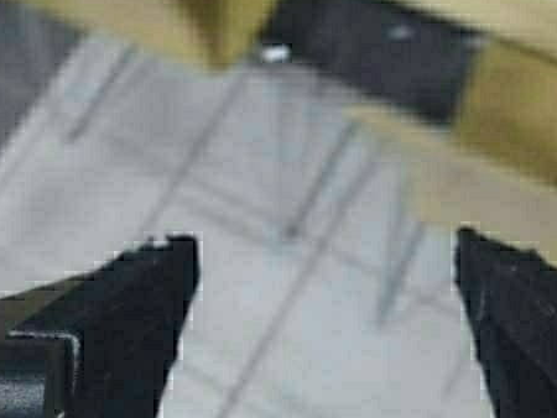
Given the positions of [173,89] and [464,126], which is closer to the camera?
[464,126]

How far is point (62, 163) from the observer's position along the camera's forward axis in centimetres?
145.2

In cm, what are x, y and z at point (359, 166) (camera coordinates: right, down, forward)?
(13.6, -7.2, 134.8)

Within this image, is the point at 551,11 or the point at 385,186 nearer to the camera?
the point at 551,11

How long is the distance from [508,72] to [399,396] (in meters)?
0.531

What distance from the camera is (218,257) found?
1334mm

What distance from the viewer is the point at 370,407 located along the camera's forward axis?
1.205m

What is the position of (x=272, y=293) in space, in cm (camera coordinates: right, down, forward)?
(-0.8, 13.6, 129.6)

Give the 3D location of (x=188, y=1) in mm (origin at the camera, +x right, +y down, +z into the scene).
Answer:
(-113, -264, 1033)

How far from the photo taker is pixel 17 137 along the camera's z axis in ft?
4.878

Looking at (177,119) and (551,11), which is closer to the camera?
(551,11)

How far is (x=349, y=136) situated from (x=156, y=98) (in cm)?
38.7

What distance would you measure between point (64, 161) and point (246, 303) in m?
0.429

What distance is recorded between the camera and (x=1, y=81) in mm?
1536

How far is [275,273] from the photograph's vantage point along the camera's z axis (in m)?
1.307

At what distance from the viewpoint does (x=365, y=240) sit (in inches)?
51.05

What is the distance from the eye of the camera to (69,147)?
4.793 feet

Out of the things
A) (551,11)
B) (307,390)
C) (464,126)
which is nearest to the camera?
(551,11)

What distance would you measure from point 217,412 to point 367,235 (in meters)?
0.362

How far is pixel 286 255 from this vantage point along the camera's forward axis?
1.314m

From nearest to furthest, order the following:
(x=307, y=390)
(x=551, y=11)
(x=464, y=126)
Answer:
1. (x=551, y=11)
2. (x=464, y=126)
3. (x=307, y=390)

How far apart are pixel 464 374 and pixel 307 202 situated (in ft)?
1.241

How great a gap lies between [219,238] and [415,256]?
324mm
